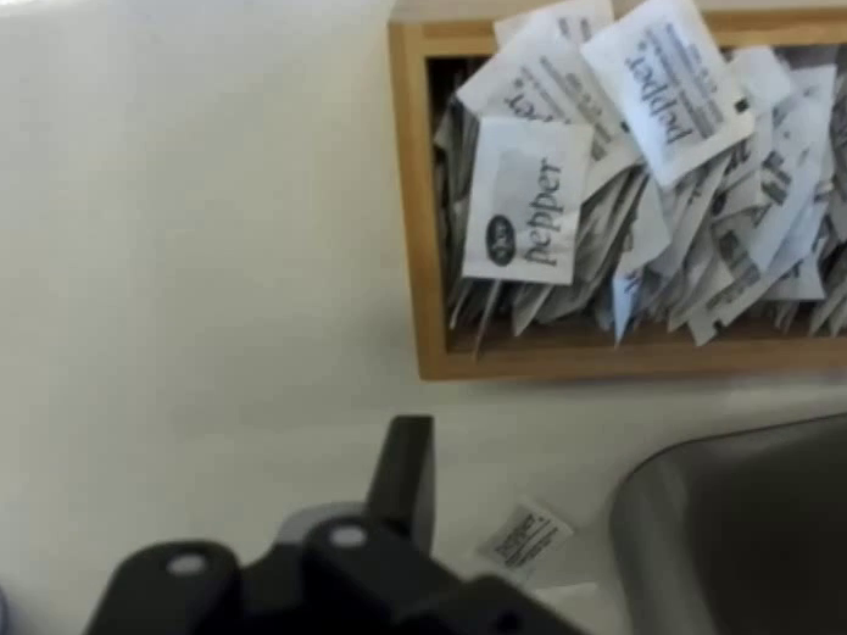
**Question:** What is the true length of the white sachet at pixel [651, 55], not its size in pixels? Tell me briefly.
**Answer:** Roughly 38 mm at its longest.

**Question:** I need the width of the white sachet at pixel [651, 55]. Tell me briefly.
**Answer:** Looks like 25 mm.

